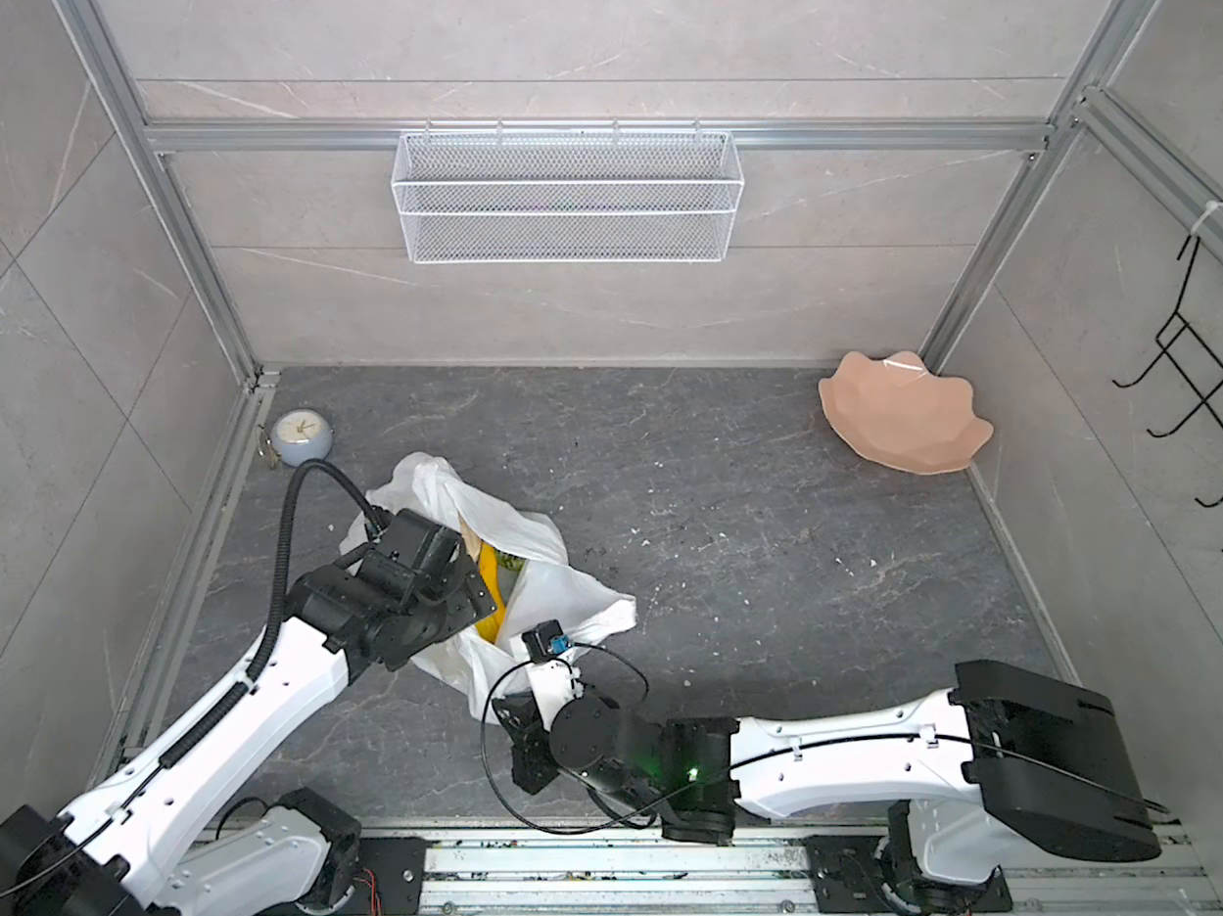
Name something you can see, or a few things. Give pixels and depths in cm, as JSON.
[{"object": "pink shell-shaped bowl", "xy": [907, 417], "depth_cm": 114.1}, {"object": "white wire mesh basket", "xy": [685, 206], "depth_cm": 89.6}]
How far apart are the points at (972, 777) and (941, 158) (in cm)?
84.4
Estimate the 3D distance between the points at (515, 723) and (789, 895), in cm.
34.1
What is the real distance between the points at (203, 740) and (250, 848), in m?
0.181
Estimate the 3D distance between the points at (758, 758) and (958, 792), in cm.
13.7
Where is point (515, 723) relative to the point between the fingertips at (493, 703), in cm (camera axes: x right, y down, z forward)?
2.5, 1.2, -2.2
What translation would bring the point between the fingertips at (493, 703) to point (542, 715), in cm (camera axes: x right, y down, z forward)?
5.4, -1.8, -7.6
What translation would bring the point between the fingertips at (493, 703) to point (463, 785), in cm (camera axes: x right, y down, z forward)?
-3.9, 12.0, 6.7
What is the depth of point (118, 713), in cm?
91.0
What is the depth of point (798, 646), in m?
0.919
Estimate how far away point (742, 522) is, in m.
1.039
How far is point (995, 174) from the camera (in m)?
0.995
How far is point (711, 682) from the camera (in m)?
0.887
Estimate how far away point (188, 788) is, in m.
0.433
